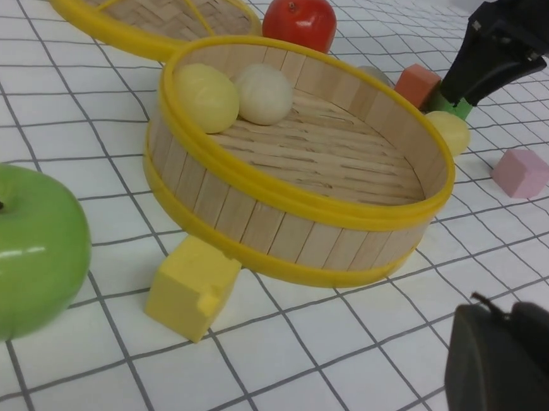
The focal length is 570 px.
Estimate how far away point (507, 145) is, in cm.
63.5
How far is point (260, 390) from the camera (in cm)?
29.0
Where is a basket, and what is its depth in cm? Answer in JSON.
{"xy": [274, 191], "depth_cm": 31.6}
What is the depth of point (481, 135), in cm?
63.6
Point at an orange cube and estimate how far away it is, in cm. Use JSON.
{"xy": [418, 83], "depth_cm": 61.7}
